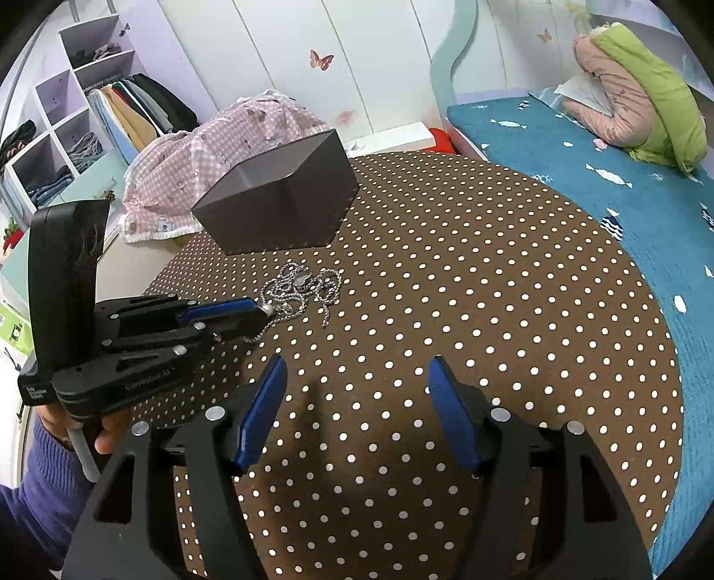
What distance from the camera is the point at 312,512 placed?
0.323 ft

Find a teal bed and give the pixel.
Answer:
[603,152]

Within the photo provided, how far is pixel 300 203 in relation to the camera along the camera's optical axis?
0.635 feet

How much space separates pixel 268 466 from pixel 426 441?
8.4 cm

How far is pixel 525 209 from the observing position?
6.77 inches

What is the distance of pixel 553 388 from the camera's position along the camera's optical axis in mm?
97

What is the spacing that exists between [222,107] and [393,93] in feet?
3.027

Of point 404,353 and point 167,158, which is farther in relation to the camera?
point 167,158

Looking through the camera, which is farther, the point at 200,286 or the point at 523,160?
the point at 523,160

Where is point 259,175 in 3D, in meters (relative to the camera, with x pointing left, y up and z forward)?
(0.110, 0.132, 0.281)

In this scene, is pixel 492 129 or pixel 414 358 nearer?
pixel 414 358

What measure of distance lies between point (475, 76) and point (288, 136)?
3.269ft

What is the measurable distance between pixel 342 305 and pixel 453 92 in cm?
144.6

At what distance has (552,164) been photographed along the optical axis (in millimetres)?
620

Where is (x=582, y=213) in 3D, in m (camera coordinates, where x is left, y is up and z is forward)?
(-0.169, 0.058, 0.149)

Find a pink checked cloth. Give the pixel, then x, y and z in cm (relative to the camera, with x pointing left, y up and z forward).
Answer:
(214, 152), at (43.8, 42.9, 69.3)

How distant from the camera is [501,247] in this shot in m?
0.159

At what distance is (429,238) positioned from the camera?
187 mm

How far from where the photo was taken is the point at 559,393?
0.094 m
